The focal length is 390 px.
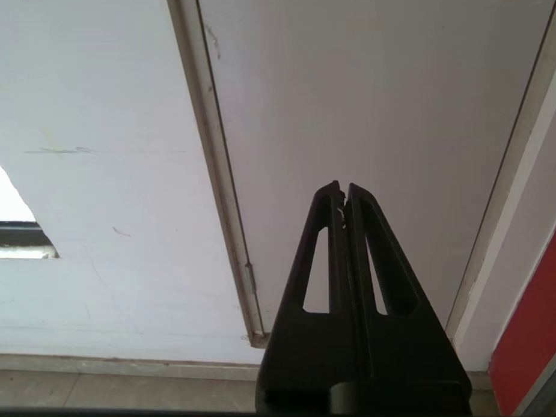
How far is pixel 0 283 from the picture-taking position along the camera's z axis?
101.4 cm

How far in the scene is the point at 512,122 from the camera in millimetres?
616

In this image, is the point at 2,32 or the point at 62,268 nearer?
the point at 2,32

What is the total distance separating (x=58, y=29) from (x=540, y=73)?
0.71 m

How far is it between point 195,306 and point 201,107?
20.87 inches

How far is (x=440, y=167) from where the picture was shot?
68.9 cm

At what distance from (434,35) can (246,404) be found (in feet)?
3.39

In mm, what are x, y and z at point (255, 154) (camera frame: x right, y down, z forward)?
(-41, -99, 721)

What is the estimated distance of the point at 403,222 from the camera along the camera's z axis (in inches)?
30.67

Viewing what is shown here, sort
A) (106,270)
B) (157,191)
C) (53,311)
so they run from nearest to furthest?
(157,191), (106,270), (53,311)

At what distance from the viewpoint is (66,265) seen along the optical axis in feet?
3.07

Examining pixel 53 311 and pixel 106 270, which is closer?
pixel 106 270

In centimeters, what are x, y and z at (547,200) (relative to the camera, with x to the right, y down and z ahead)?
(48.0, -1.4, 65.9)

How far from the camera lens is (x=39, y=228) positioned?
94.5cm

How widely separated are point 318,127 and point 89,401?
1.06 m

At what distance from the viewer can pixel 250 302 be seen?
1.00 metres

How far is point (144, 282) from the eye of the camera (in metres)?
0.94

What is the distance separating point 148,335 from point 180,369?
16.1 centimetres

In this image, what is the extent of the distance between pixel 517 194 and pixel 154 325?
917mm

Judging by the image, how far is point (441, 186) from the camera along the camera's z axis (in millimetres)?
713

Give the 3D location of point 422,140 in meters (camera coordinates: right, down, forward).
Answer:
(0.249, -0.118, 0.660)

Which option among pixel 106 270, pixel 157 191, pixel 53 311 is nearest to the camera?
pixel 157 191
